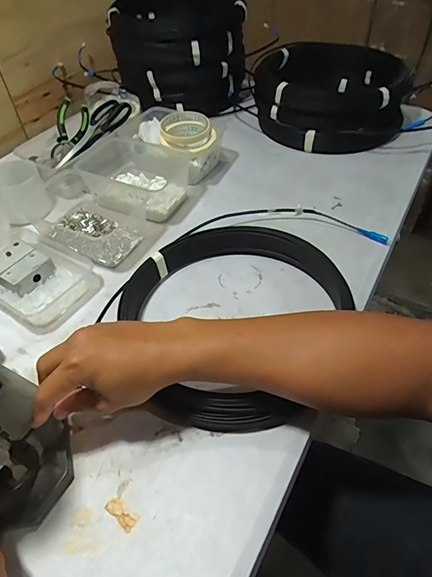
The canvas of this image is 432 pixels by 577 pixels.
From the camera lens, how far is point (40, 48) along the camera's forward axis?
91.3cm

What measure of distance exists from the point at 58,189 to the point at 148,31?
1.164 feet

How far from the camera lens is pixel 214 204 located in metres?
0.666

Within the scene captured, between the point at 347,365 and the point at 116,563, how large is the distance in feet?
0.834

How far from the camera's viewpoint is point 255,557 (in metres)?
0.331

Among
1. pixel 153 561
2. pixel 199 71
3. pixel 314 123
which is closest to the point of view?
pixel 153 561

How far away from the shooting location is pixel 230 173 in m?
0.719

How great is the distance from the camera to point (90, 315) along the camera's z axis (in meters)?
0.527

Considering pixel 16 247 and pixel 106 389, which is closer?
pixel 106 389

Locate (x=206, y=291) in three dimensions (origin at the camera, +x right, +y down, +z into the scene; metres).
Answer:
(-0.013, 0.004, 0.537)

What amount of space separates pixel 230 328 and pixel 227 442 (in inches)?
4.78

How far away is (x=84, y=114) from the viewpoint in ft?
2.441

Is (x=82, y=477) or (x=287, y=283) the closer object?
(x=82, y=477)

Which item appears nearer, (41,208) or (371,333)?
(371,333)

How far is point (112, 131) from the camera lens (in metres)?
0.717

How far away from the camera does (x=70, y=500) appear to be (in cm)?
37.2

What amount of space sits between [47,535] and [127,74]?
2.697ft

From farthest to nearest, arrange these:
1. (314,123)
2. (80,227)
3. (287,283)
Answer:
1. (314,123)
2. (80,227)
3. (287,283)

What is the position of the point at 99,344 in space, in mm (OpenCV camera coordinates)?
(-100, 48, 345)

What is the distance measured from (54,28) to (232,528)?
3.446 ft

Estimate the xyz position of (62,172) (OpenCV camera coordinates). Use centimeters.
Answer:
(-25.0, -18.8, 64.8)

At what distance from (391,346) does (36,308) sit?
436 mm

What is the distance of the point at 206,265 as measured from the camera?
0.574 meters
